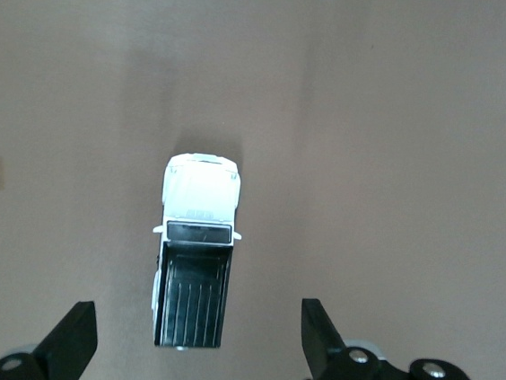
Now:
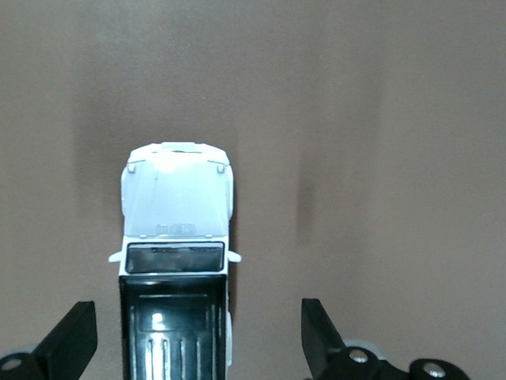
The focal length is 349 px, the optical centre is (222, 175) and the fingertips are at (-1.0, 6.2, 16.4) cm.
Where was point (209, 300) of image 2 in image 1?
[220, 261]
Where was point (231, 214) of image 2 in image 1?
[236, 207]
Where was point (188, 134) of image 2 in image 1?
[209, 148]
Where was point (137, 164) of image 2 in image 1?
[177, 168]
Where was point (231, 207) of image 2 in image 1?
[237, 203]
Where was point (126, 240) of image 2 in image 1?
[165, 218]
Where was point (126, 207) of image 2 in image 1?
[167, 197]
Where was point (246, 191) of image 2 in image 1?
[246, 192]
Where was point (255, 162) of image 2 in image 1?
[254, 172]
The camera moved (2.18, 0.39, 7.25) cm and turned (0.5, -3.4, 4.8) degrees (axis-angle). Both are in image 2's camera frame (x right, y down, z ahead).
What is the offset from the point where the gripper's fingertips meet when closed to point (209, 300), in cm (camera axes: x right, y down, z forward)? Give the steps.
Same point in image 1: (220, 261)
Lens distortion: small
With the camera's turn undone = (220, 261) rotated by (-0.5, 3.4, -4.8) degrees = (248, 263)
Disparity in x = 248 − 209 = 39 px
Pixels from centre = 248 − 222 = 26 px
Depth = (focal length × move right − pixels from centre × move ahead) ÷ disparity = (349 × 2.18 − 26 × 7.25) ÷ 39 = (760.82 − 188.5) ÷ 39 = 572.32 ÷ 39 = 14.7 cm
Right of the camera = (x − centre x) × depth ÷ focal length = (209 − 222) × 14.7 ÷ 349 = -0.5 cm
Down from the camera = (y − centre y) × depth ÷ focal length = (300 − 175) × 14.7 ÷ 349 = 5.3 cm
From the fingertips = (right, down, depth) − fingertips = (-0.5, 5.3, 14.7) − (-1.0, 6.2, 16.4) = (0.5, -0.9, -1.7) cm
Between the fingers? maybe
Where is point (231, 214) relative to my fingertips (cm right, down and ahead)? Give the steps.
Same point in image 1: (236, 207)
Lens distortion: small
With the camera's turn undone = (236, 207) rotated by (-0.5, 3.4, -4.8) degrees = (260, 208)
Disparity in x = 260 − 231 = 29 px
Pixels from centre = 260 − 222 = 38 px
Depth = (focal length × move right − pixels from centre × move ahead) ÷ disparity = (349 × 2.18 − 38 × 7.25) ÷ 29 = (760.82 − 275.5) ÷ 29 = 485.32 ÷ 29 = 16.7 cm
Right of the camera = (x − centre x) × depth ÷ focal length = (231 − 222) × 16.7 ÷ 349 = 0.4 cm
Down from the camera = (y − centre y) × depth ÷ focal length = (214 − 175) × 16.7 ÷ 349 = 1.9 cm
From the fingertips = (right, down, depth) − fingertips = (0.4, 1.9, 16.7) − (-1.0, 6.2, 16.4) = (1.4, -4.3, 0.3) cm
Between the fingers? no
